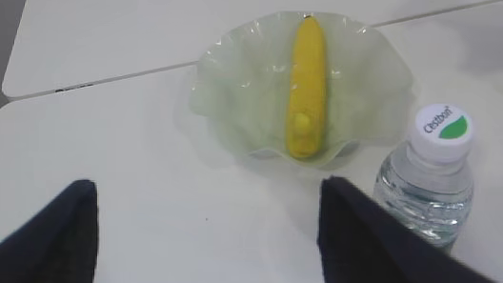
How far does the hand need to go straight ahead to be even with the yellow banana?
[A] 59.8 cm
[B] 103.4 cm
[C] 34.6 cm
C
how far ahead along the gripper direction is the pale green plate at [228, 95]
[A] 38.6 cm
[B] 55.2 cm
A
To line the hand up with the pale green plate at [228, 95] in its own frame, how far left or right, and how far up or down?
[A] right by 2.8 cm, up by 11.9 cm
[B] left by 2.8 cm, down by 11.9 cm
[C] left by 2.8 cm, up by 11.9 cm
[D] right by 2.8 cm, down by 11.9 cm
D
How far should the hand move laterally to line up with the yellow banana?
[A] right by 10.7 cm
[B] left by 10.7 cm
A
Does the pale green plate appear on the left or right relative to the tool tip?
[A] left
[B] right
B
